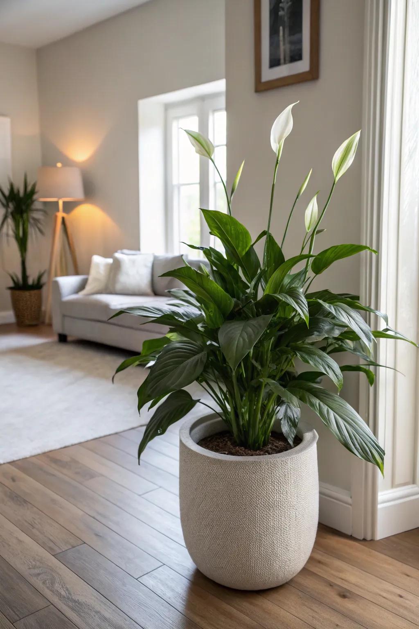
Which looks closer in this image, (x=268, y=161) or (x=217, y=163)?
(x=268, y=161)

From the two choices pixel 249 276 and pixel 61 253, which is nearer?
pixel 249 276

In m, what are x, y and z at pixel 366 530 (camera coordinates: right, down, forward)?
(0.56, 0.77, 2.07)

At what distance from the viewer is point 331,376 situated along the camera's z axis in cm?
153

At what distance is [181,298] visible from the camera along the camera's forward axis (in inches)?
73.9

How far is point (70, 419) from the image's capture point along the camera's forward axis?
336 centimetres

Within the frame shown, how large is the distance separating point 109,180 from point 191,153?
3.30 feet

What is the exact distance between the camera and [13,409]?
3.54 meters

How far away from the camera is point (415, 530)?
7.08ft

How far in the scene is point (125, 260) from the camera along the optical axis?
540 cm

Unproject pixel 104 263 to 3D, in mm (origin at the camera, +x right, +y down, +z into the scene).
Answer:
(-1025, -492, 5652)

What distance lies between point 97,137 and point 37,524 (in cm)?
488

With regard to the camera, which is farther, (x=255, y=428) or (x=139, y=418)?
(x=139, y=418)

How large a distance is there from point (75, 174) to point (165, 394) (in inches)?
197

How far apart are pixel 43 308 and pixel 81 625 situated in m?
5.85

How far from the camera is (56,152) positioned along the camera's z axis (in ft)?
22.5

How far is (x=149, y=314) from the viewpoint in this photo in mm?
1789

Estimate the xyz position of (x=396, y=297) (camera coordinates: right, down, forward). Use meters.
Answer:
(0.65, -0.06, 2.03)

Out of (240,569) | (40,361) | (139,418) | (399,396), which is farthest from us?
(40,361)

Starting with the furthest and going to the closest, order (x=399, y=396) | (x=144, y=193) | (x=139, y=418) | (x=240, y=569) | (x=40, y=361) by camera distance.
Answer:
(x=144, y=193) > (x=40, y=361) > (x=139, y=418) > (x=399, y=396) > (x=240, y=569)

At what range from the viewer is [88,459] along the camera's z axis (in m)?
2.79

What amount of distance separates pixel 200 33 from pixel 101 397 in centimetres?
325

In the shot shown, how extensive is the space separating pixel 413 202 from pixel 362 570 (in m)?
1.24
